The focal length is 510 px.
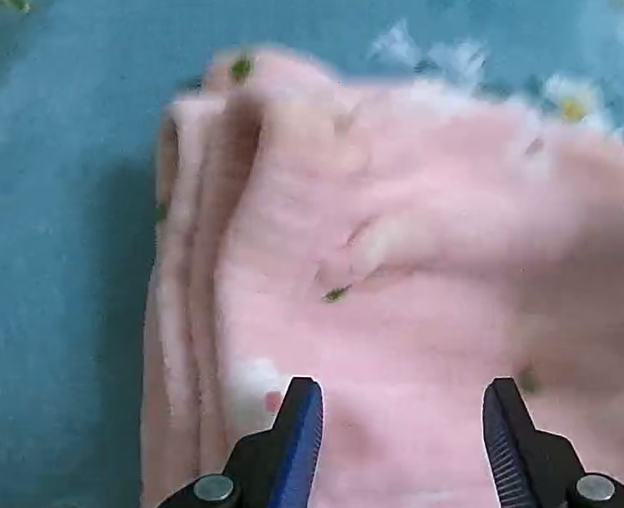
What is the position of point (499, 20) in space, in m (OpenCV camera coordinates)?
(0.128, -0.169, 0.323)

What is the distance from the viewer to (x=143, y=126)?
21.9 cm

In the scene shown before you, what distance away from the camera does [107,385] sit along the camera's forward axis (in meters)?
0.198

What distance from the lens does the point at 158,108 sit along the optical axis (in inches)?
8.77

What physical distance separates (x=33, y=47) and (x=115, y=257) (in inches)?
4.23

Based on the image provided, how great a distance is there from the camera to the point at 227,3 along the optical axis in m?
0.242

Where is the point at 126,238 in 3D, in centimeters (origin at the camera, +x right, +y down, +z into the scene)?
(-8.0, -0.6, 21.0)

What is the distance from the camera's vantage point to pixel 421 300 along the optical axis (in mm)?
199

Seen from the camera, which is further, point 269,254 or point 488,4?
point 488,4

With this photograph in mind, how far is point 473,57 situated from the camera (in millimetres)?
305

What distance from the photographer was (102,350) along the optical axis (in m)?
0.200

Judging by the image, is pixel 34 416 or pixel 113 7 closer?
pixel 34 416

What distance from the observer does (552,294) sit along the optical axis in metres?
0.209

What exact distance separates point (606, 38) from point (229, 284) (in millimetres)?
419

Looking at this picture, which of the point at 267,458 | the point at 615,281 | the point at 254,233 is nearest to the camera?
the point at 267,458

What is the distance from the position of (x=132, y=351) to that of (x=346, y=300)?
0.306 feet

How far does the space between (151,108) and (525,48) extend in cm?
26.4

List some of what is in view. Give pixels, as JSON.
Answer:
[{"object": "folded pink fleece garment", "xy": [418, 289]}]
